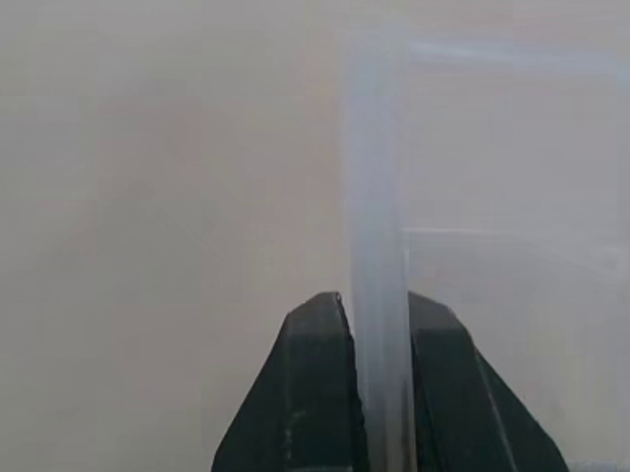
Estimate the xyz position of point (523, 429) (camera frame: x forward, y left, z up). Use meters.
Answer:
(0.065, -0.021, -0.020)

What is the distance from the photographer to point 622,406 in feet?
0.472

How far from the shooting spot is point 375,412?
7.1cm

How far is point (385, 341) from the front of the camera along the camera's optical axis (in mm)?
76

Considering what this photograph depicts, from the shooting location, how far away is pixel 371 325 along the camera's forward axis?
7.9 centimetres

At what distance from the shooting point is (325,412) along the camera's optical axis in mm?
65

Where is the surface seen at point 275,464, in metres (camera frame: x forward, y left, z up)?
(0.062, 0.004, -0.023)

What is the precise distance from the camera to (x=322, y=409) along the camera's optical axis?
0.216ft

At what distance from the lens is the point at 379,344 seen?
76mm

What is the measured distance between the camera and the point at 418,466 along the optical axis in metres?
0.065

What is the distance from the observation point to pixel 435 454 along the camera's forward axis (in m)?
0.062
